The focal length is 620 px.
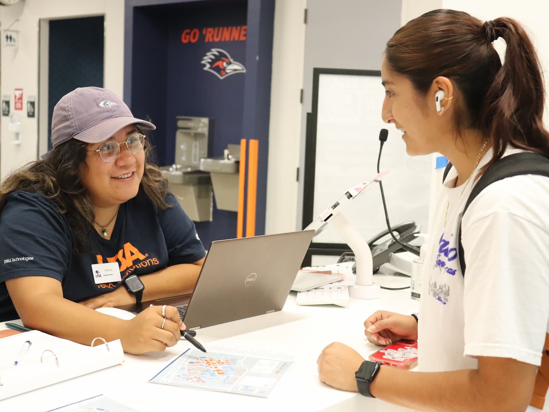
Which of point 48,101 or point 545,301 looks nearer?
point 545,301

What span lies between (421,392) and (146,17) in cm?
540

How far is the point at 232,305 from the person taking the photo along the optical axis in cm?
175

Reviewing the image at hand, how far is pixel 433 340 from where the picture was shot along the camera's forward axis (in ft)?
4.01

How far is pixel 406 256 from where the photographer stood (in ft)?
8.92

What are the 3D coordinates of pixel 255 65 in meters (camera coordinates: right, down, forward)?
(-0.15, -1.11, 4.94)

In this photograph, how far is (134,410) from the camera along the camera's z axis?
1.18m

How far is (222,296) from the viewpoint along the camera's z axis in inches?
66.6

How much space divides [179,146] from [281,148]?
127 centimetres

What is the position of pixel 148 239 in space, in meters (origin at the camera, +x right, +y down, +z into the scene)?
(-0.43, 0.11, 2.11)

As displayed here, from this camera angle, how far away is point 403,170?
3.86m

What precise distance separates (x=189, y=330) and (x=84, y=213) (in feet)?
1.75

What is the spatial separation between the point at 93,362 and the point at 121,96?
16.6 feet

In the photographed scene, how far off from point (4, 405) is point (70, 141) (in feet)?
3.03

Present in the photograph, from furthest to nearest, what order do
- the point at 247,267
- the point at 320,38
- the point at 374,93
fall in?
1. the point at 320,38
2. the point at 374,93
3. the point at 247,267

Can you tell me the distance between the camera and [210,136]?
578 centimetres

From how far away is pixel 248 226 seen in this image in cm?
508

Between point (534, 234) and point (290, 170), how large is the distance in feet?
13.5

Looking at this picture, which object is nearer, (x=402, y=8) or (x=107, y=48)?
(x=402, y=8)

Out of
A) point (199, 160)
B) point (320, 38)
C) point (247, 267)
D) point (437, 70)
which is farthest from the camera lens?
point (199, 160)

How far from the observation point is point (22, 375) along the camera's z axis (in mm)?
1240

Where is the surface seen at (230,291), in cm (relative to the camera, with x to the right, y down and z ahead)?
(-12, 23, 171)

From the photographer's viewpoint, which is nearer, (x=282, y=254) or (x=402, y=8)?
(x=282, y=254)
